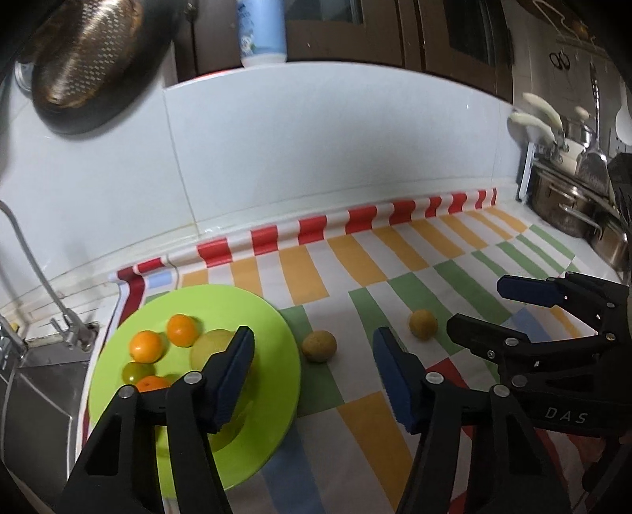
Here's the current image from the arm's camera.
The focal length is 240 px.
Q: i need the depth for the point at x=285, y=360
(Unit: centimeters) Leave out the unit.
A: 18.1
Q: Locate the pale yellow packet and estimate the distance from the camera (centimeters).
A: Not found.
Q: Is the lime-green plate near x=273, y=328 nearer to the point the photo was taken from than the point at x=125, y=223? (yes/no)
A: Yes.
